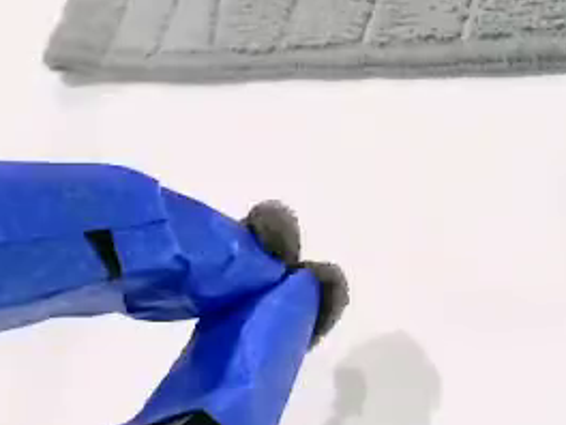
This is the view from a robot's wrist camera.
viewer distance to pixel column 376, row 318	17 cm.
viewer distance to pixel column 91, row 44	26 cm.
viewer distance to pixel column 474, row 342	15 cm.
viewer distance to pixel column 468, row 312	15 cm.
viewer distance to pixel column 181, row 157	22 cm.
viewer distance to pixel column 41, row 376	22 cm.
